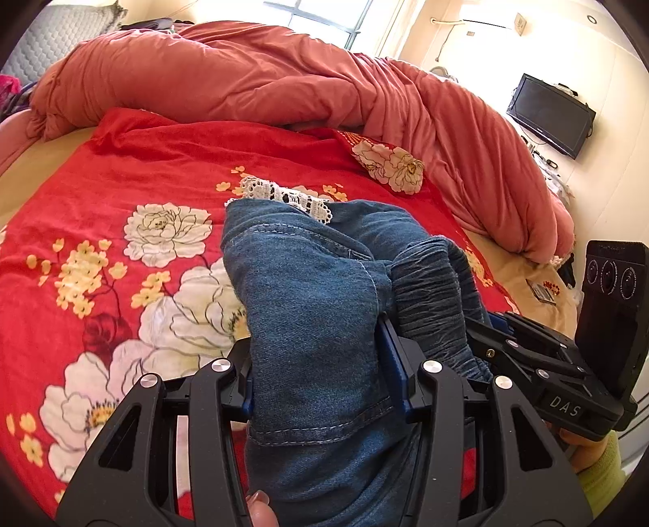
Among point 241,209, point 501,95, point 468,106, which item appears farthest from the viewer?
point 501,95

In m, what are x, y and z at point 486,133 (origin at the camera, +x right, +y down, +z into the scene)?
(0.380, -0.292, 0.437)

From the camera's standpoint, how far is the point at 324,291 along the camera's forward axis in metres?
0.095

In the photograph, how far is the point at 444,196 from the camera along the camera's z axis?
1.787 feet

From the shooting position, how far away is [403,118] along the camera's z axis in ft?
1.659

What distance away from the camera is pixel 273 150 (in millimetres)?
439

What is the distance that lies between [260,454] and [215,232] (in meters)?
0.248

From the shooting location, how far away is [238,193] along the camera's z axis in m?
0.335

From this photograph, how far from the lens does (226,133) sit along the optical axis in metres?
0.400

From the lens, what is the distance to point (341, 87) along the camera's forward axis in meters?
0.437

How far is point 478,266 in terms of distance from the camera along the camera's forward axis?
402mm

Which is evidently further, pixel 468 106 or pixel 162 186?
pixel 468 106

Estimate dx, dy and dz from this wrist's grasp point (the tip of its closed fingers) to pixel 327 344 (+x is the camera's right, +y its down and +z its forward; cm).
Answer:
(0.2, -0.5, -4.6)

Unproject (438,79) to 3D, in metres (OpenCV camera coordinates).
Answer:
(0.313, -0.489, 0.495)

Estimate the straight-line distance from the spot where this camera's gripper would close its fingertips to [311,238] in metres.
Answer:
0.046

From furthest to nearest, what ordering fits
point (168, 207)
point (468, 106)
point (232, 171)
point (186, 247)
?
point (468, 106), point (232, 171), point (168, 207), point (186, 247)

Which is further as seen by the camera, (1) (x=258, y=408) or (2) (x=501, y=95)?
(2) (x=501, y=95)

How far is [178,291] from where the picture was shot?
0.653 ft

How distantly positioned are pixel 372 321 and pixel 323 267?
0.030m

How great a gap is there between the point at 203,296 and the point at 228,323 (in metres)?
0.036

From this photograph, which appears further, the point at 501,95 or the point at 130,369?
the point at 501,95

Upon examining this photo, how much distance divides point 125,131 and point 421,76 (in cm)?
72.9

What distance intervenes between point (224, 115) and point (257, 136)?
0.089 metres

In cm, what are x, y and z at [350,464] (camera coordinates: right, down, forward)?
(1.0, 7.9, 7.2)

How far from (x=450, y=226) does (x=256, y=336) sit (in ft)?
1.661

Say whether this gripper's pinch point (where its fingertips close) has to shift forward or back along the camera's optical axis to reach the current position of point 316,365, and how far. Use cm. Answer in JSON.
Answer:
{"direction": "back", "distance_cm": 5.0}

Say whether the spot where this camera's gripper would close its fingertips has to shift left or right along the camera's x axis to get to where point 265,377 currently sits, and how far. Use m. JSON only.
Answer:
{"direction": "left", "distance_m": 0.019}
